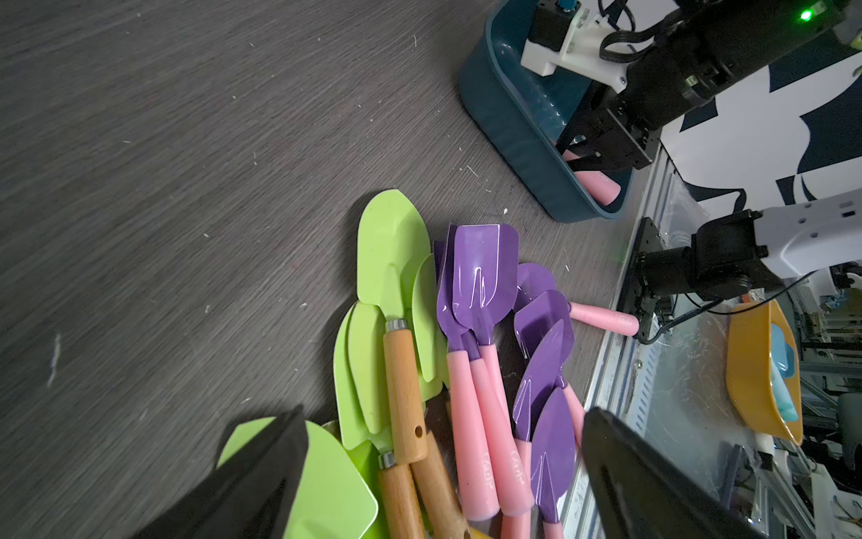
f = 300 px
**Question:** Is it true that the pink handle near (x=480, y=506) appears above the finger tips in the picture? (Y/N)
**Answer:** N.

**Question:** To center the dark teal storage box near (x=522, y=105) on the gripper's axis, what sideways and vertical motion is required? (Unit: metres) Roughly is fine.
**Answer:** 0.08 m to the right; 0.08 m up.

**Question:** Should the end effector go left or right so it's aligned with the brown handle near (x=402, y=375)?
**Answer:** Left.

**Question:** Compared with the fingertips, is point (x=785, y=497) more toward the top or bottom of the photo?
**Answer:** Bottom.

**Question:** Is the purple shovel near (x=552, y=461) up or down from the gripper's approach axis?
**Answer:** Down.

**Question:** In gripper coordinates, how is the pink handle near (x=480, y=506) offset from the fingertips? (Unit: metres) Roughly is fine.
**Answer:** 0.03 m to the right; 0.13 m down; 0.04 m forward.

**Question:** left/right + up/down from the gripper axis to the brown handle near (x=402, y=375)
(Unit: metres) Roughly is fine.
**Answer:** 0.02 m to the left; 0.07 m down.

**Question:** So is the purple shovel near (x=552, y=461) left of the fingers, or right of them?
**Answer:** Right.

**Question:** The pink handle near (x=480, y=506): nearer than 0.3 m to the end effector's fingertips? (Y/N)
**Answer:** Y.

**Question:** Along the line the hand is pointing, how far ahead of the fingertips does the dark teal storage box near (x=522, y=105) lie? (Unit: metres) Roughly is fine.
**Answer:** ~0.25 m.

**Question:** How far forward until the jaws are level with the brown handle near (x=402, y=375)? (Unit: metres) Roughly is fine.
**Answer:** ~0.09 m.

